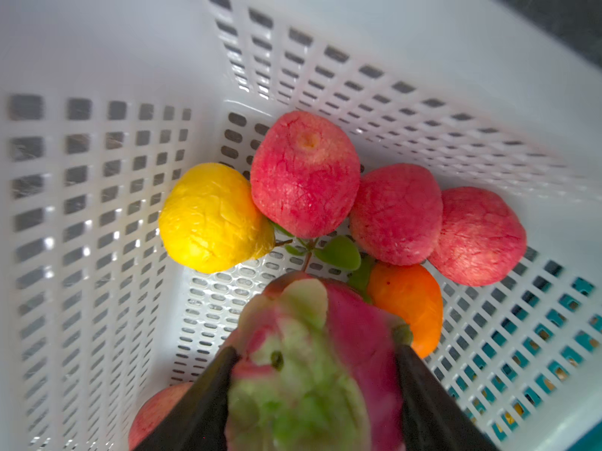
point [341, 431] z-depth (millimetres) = 71
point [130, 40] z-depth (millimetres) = 76
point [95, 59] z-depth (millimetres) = 74
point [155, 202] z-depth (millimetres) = 136
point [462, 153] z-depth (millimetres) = 105
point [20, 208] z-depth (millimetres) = 76
